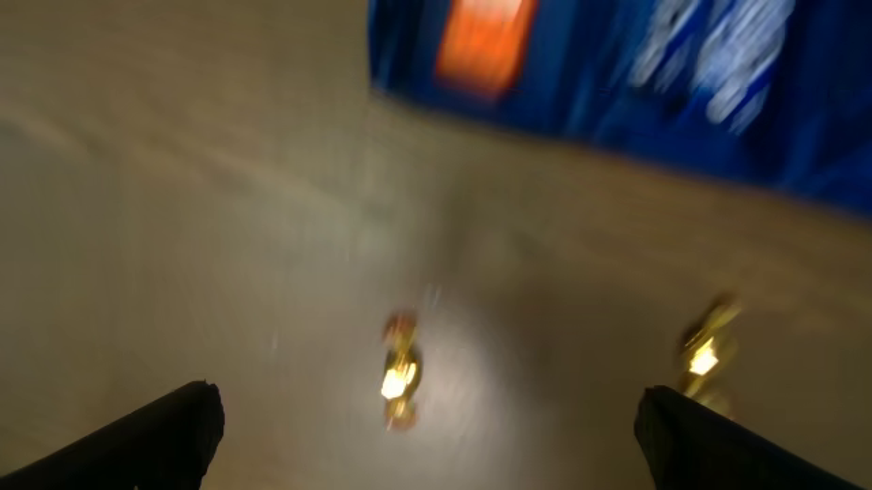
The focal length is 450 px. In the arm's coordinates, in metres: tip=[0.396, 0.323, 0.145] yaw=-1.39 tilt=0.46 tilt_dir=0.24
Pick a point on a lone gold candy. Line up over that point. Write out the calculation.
Lone gold candy: at (399, 374)
Spot straight below the gripper: (445, 293)
Error right in the picture ~ -0.025 m
Error up in the picture ~ -0.047 m
Picture right, in the arm's axes = (cos(yaw), sin(yaw)) = (cos(-1.39), sin(-1.39)) = (0.180, -0.984)
Picture up, in the arm's axes = (-sin(yaw), cos(yaw)) = (0.984, 0.180)
Move = error right * picture right + error up * picture up = -0.025 * (0.180, -0.984) + (-0.047) * (0.984, 0.180) = (-0.051, 0.016) m
Target = tip + move = (0.396, 0.323) + (-0.051, 0.016) = (0.345, 0.339) m
Distance to move = sqrt((-0.051)**2 + 0.016**2) = 0.053 m
Lined up already (within 0.02 m)? 0.053 >= 0.02, so no
